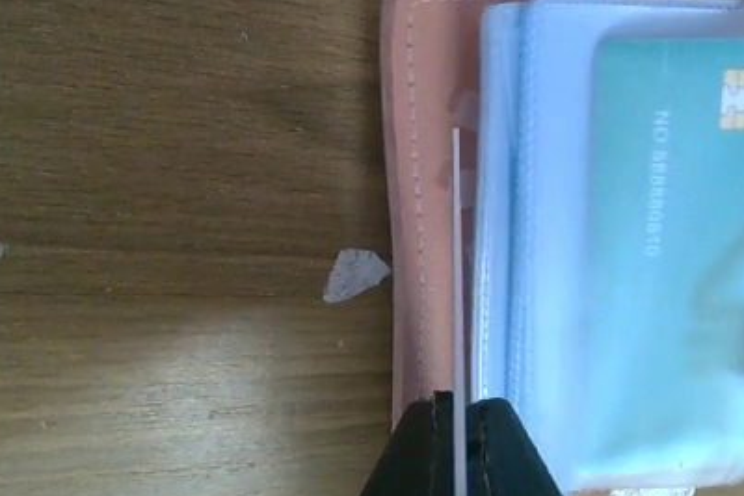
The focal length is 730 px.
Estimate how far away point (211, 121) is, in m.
0.106
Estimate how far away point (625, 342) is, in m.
0.132
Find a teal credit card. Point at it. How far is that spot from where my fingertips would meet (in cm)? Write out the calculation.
Where the fingertips would meet: at (462, 445), depth ~ 9.5 cm
Teal credit card: at (730, 143), depth ~ 12.9 cm
Ahead = object depth - fingertip depth = 12.9 - 9.5 = 3.4 cm
Right of the fingertips ~ 4.8 cm
Down from the fingertips ~ -4.1 cm
Straight-line distance = sqrt(ahead**2 + right**2 + down**2) = sqrt(3.4**2 + 4.8**2 + (-4.1)**2) = 7.2 cm
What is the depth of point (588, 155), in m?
0.123
